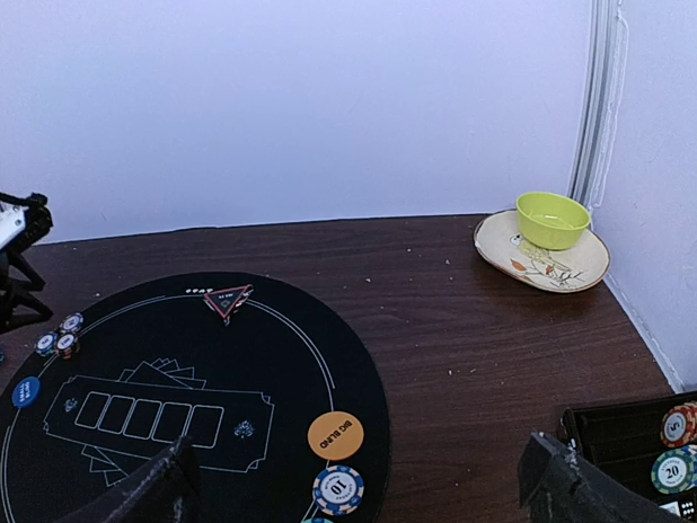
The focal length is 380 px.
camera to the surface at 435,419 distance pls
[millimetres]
318 mm
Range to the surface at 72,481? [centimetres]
26.0 cm
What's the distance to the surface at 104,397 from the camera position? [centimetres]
34.7 cm
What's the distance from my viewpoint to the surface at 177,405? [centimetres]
34.3 cm
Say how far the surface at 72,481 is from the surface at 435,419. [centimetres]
35.7 cm
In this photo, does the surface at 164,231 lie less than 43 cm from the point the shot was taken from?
No
